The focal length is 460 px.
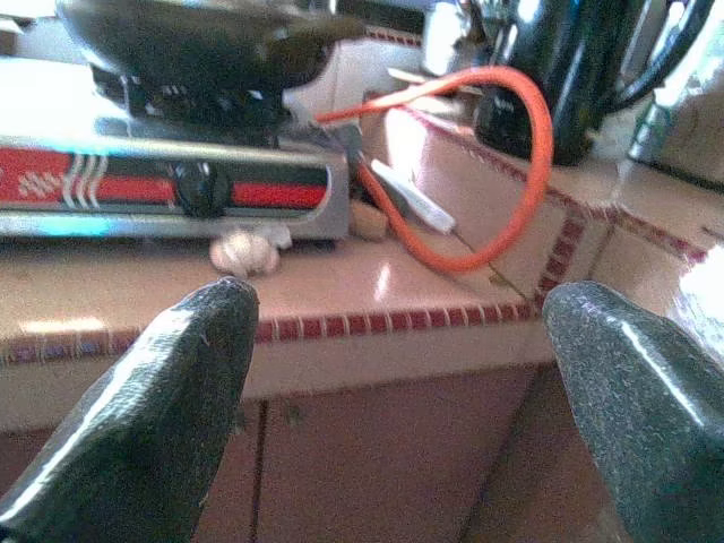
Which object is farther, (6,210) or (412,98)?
(412,98)

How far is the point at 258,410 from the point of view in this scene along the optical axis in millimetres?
447

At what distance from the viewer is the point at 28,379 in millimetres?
299

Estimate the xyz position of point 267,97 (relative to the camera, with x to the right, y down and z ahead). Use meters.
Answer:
(-0.099, -0.176, 0.478)

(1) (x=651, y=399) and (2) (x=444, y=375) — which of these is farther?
(2) (x=444, y=375)

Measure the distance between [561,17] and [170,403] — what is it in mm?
569

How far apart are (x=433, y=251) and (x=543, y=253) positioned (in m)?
0.125

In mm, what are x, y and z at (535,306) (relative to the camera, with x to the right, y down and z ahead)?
(173, 41, 452)

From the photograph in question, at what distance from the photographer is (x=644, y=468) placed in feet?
0.221

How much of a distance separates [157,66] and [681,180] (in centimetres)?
66.3

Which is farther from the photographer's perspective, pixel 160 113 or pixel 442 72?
pixel 442 72

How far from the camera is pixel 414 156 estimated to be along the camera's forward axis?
2.205 feet

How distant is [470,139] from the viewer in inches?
23.31

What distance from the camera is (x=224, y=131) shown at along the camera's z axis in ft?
1.474

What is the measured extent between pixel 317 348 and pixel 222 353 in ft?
0.972

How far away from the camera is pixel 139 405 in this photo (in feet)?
0.189

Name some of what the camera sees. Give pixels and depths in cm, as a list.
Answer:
- orange hose (541,147): 39.5 cm
- garlic bulb (246,255): 39.0 cm

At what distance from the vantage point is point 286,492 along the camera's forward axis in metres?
0.545
